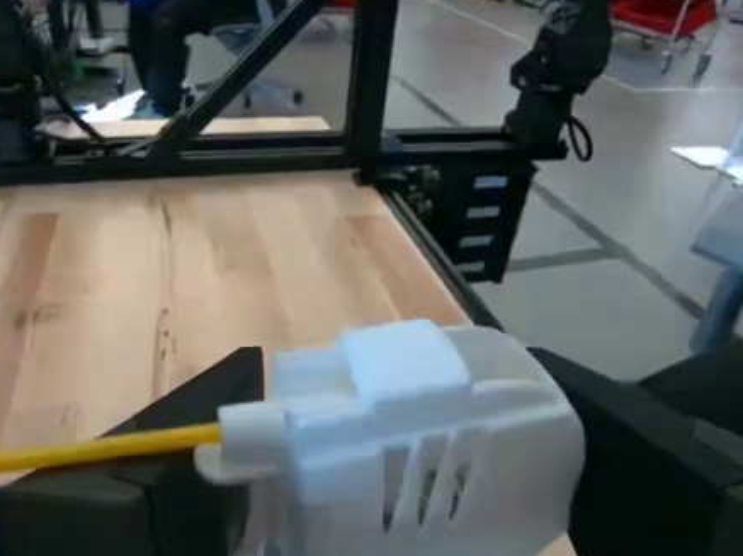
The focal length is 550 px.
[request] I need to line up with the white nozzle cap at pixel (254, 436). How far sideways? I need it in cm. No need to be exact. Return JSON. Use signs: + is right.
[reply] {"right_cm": -2}
